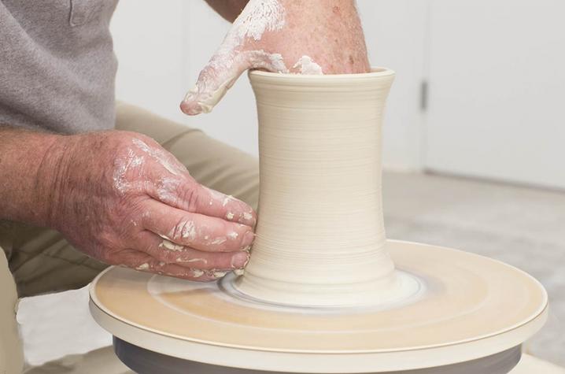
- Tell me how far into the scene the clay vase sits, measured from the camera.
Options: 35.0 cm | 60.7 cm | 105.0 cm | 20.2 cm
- 105.0 cm
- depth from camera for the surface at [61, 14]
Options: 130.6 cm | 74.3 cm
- 130.6 cm
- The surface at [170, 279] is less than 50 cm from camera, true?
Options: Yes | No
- No
